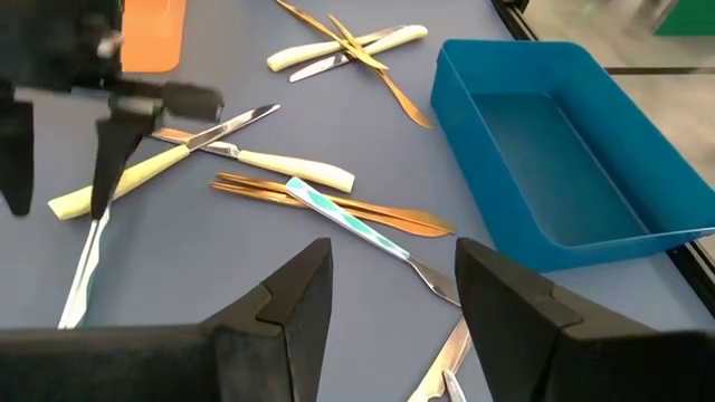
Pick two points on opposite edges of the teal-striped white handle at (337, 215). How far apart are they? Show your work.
Physical size ≈ 11.8 cm
Endpoints: (288, 182), (404, 259)
Apparent size = √((404 − 288)² + (259 − 182)²) = 139 px
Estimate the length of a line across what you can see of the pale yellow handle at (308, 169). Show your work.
Physical size ≈ 10.7 cm
Endpoints: (243, 150), (352, 182)
Apparent size = √((352 − 243)² + (182 − 150)²) = 114 px
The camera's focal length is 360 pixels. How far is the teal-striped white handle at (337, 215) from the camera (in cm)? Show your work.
Depth = focal length × physical size ÷ apparent size = 360 × 11.8 ÷ 139 = 30.6 cm
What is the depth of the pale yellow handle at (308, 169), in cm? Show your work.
Depth = focal length × physical size ÷ apparent size = 360 × 10.7 ÷ 114 = 33.8 cm
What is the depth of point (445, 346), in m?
0.265
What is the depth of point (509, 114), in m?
0.431
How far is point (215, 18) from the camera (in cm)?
45.9
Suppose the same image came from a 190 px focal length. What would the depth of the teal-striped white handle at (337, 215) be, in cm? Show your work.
Depth = focal length × physical size ÷ apparent size = 190 × 11.8 ÷ 139 = 16.1 cm
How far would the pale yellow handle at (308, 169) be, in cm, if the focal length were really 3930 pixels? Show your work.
Depth = focal length × physical size ÷ apparent size = 3930 × 10.7 ÷ 114 = 368.9 cm
